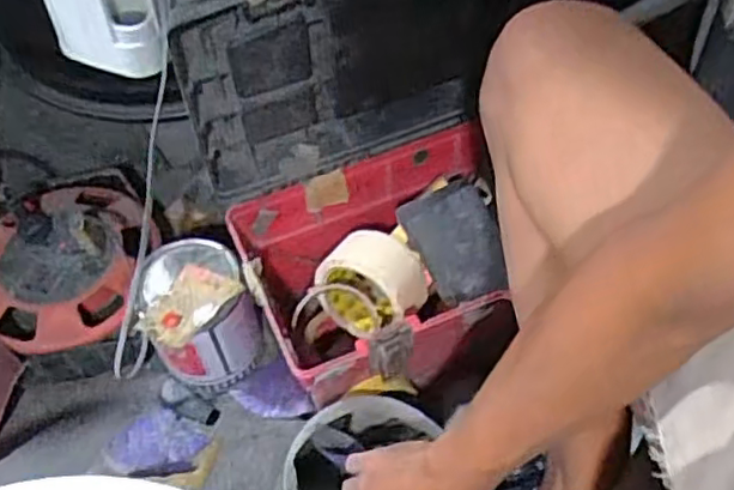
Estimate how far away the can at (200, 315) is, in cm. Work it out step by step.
Edges: (199, 238), (200, 390)
Actual size ≈ 15.2 cm
Apparent size = √((200 − 199)² + (390 − 238)²) = 152 px
Focal length ≈ 750 px
Distance from the camera = focal length × actual size ÷ apparent size = 750 × 15.2 ÷ 152 = 75.0 cm
